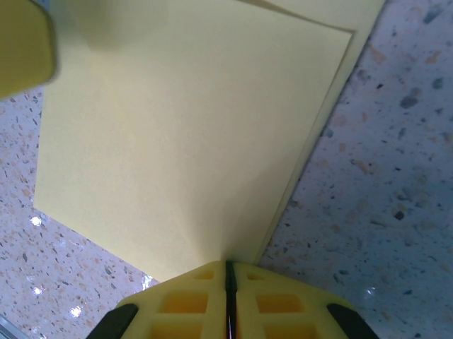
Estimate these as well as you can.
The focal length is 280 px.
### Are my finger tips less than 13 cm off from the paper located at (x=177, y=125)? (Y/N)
Y

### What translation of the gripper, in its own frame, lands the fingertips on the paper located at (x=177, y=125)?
left: 1.7 cm, up: 4.8 cm, forward: 1.3 cm

